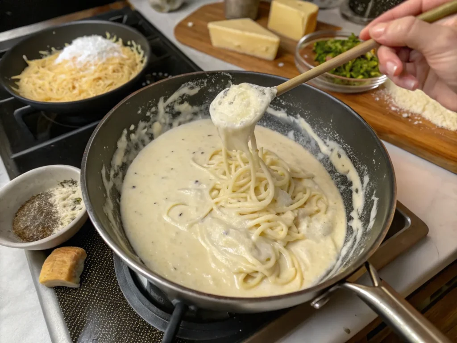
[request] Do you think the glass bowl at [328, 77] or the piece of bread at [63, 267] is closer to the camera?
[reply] That's the piece of bread.
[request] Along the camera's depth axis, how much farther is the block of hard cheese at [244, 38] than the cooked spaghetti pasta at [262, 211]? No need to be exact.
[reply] The block of hard cheese at [244, 38] is 20 cm farther back.
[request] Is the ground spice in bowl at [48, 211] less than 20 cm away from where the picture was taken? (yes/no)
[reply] No
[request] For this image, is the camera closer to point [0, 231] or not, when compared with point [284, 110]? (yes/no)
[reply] Yes
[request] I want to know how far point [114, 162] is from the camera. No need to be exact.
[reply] Looks like 50 cm.
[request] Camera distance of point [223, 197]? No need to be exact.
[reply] 48 cm.
